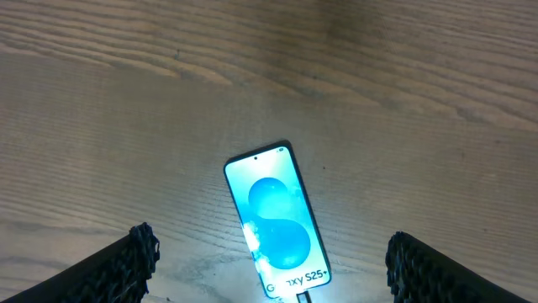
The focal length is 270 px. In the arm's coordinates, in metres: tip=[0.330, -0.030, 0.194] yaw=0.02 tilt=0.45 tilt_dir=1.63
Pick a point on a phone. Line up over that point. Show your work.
Phone: pixel (266, 184)
Where the gripper would land: (274, 181)
Error right in the image: about -0.008 m
Error up in the image: about -0.003 m
Image right, in the arm's axes = (cos(yaw), sin(yaw)) = (cos(0.02), sin(0.02)) = (1.000, 0.020)
Image up, in the arm's axes = (-sin(yaw), cos(yaw)) = (-0.020, 1.000)
Move = error right * image right + error up * image up = -0.008 * (1.000, 0.020) + (-0.003) * (-0.020, 1.000) = (-0.008, -0.003) m
Goal = tip + move = (0.330, -0.030) + (-0.008, -0.003) = (0.322, -0.033) m
Distance to move = sqrt((-0.008)^2 + (-0.003)^2) = 0.009 m
Lined up before moving (within 0.02 m)? 0.009 < 0.02, so yes
